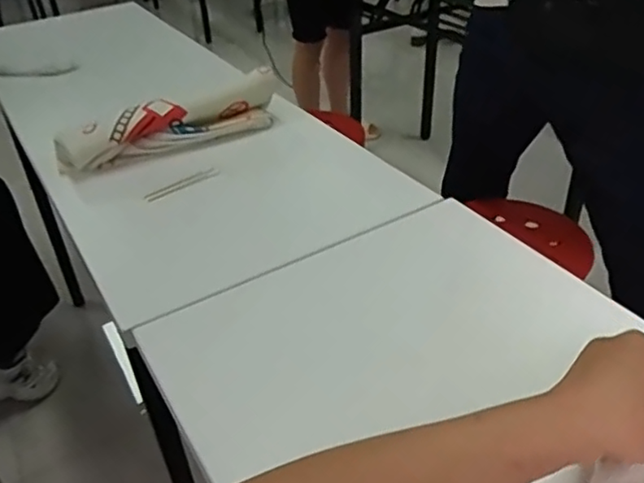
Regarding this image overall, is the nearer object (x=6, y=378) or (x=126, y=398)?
(x=6, y=378)

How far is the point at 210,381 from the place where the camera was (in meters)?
0.676

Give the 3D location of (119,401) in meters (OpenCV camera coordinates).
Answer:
(-0.551, 0.436, 1.667)

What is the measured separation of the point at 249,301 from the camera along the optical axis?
2.113 feet

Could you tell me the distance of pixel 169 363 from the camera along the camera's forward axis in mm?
628

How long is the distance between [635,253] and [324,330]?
82.6cm

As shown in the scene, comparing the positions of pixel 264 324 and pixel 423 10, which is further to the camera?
pixel 423 10

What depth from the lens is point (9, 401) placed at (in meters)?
1.419

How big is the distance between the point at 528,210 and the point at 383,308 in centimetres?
66.0

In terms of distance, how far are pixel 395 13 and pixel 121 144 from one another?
57.52 inches

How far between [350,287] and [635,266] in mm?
816

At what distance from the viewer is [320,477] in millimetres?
316

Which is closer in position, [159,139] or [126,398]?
[159,139]

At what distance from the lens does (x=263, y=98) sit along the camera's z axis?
0.907m

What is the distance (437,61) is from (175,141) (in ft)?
5.246

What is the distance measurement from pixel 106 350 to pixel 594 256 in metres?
1.255

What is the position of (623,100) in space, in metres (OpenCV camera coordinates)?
(0.510, -0.239, 1.034)

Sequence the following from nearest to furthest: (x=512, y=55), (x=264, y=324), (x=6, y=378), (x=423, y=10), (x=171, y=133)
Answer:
(x=264, y=324)
(x=171, y=133)
(x=512, y=55)
(x=6, y=378)
(x=423, y=10)

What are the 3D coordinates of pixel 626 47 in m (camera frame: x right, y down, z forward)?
(0.467, -0.297, 0.937)

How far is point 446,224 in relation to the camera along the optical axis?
73.4 cm

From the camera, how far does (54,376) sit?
152.3 centimetres

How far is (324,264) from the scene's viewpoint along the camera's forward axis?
673 millimetres

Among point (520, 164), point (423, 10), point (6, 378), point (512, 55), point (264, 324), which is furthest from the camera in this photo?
point (423, 10)
